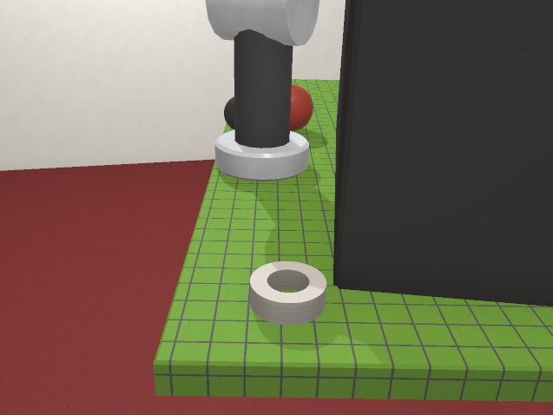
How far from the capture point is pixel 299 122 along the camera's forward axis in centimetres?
78.8

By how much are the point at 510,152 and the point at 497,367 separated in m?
0.144

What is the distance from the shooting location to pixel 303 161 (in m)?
0.638

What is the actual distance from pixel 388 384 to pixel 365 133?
169mm

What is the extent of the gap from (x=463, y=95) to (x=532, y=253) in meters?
0.133

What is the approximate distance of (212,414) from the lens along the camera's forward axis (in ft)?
4.814

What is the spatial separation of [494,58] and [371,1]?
0.087m

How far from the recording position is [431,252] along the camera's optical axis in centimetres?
39.2

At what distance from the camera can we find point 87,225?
251.6cm

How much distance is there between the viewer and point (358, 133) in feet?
1.181

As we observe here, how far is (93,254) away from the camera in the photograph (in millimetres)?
2260

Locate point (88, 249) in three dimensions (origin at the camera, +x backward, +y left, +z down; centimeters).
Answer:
(-230.0, 84.2, 18.8)

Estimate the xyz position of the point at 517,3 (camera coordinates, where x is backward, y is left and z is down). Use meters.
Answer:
(-0.316, -0.148, -0.125)

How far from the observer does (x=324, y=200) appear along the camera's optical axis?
0.572 meters

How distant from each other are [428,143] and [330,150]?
0.380 metres

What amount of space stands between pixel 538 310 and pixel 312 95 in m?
0.749

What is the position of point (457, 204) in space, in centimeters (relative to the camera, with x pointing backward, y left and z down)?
(-37.4, -13.1, -0.2)

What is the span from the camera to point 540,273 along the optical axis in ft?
1.276
